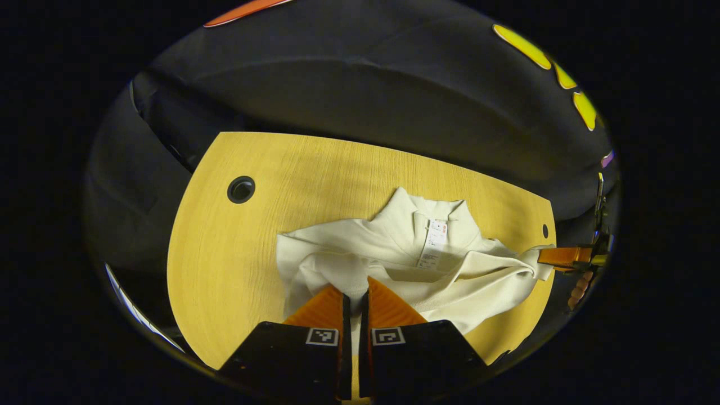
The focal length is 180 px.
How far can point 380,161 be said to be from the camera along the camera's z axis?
312 mm
